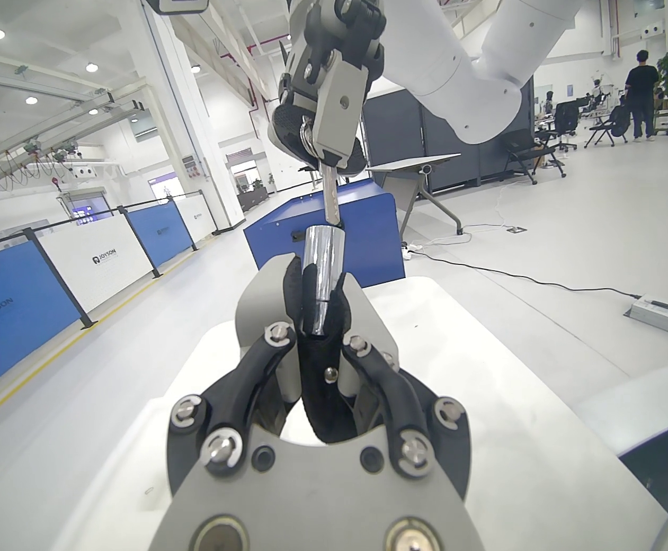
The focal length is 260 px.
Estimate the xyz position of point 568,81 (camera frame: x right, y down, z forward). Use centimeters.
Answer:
(537.9, -443.9, 551.7)

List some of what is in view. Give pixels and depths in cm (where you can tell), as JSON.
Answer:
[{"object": "lock", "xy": [324, 251], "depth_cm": 11.6}, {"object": "key", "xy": [330, 201]}, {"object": "blue cabinet", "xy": [367, 244], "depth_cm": 67.0}]

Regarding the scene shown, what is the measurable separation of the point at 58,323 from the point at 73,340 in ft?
0.849

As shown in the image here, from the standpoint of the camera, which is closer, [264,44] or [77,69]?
[77,69]

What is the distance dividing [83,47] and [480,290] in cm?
712.3

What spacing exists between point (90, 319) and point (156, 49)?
501.7cm

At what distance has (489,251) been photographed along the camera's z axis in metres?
2.040

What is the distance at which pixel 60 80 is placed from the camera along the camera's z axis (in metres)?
3.956

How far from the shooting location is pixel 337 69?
0.408 feet

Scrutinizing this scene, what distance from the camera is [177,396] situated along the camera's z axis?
440 mm

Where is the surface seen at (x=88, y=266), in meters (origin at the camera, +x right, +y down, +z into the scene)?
(-3.027, -0.113, 2.850)

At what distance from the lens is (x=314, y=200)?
1102 millimetres

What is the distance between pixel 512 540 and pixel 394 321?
346 millimetres

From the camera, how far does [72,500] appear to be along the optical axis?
84.8 cm

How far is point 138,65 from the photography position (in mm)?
4370

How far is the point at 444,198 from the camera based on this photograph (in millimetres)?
3912

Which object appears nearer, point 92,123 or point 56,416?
point 56,416

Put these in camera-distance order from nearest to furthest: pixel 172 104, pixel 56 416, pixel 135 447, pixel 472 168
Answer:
pixel 135 447 → pixel 56 416 → pixel 472 168 → pixel 172 104
